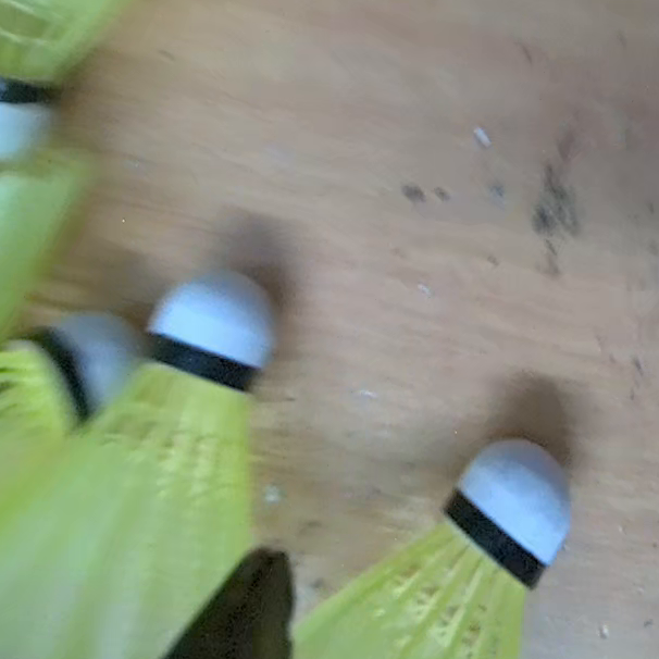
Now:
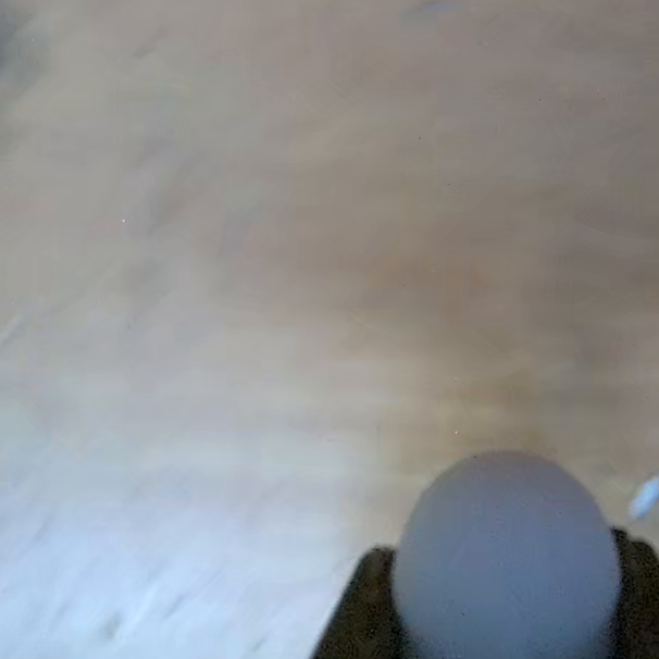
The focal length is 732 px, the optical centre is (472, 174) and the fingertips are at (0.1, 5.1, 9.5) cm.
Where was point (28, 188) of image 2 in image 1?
[567, 304]
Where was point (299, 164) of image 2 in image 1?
out of view
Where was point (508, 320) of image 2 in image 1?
out of view
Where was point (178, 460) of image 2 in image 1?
out of view
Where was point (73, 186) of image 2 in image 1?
[595, 304]
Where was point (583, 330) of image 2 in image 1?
out of view
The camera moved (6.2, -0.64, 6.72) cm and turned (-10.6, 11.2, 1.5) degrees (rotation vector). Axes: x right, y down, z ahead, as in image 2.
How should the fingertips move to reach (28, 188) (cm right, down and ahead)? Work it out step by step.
Match in image 1: (567, 304)
Lens distortion: small
With the camera's turn undone = (567, 304) rotated by (10.6, -11.2, -1.5) degrees = (424, 166)
Disparity in x = 424 - 28 = 396 px
Pixels from centre = 424 - 472 = -48 px
Depth = (focal length * move right - pixels from centre * move ahead) / disparity = (732 * 6.2 - (-48) * 6.72) / 396 = (4538.4 - (-322.56)) / 396 = 4860.96 / 396 = 12.3 cm
Right of the camera = (x - centre x) * depth / focal length = (28 - 472) * 12.3 / 732 = -7.5 cm
Down from the camera = (y - centre y) * depth / focal length = (188 - 174) * 12.3 / 732 = 0.2 cm
Offset = (right, down, depth) - fingertips = (-7.5, 0.2, 12.3) - (0.1, 5.1, 9.5) = (-7.6, -4.9, 2.8) cm
Would closing now pinch that exact spot? no
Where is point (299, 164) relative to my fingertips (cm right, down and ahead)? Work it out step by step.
Match in image 1: out of view, so can't triangulate
Depth by eye: about 12.8 cm
Right of the camera = (x - centre x) * depth / focal length = (299 - 472) * 12.8 / 732 = -3.0 cm
Down from the camera = (y - centre y) * depth / focal length = (164 - 174) * 12.8 / 732 = -0.2 cm
Offset = (right, down, depth) - fingertips = (-3.0, -0.2, 12.8) - (0.1, 5.1, 9.5) = (-3.1, -5.3, 3.3) cm
Would closing now pinch that exact spot? no
